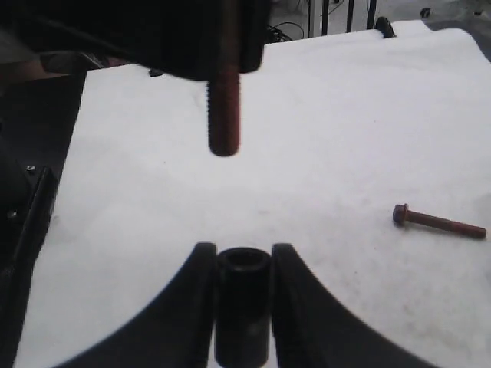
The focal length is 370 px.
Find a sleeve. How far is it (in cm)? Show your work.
Pixel: (242, 302)
Opposite edges: (217, 307), (271, 308)
Size in pixels = √((271 − 217)² + (308 − 307)²) = 54 px
Actual size ≈ 1.5 cm
Depth = focal length × actual size ÷ size in pixels = 370 × 1.5 ÷ 54 = 10.3 cm
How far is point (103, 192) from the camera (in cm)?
40.2
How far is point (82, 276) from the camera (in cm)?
32.1
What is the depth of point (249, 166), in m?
0.42
